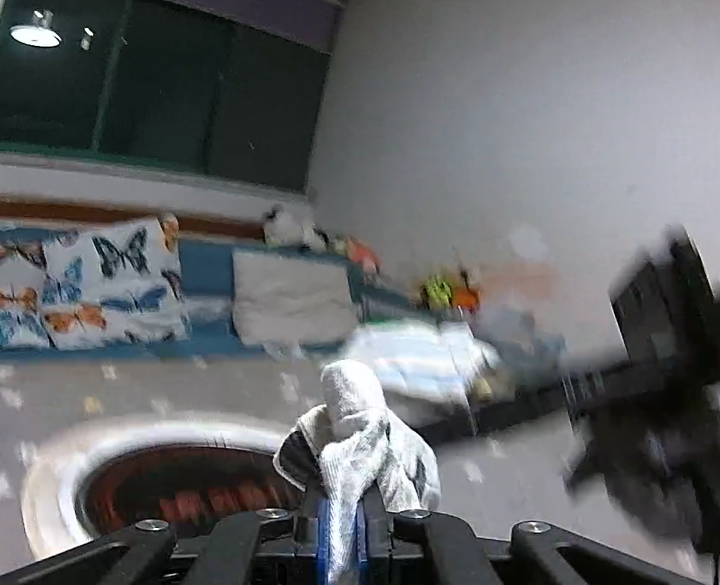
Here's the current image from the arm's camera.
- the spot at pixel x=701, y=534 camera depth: 0.25 metres
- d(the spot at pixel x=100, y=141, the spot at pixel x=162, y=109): 0.40 metres
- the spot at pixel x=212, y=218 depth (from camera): 2.83 metres
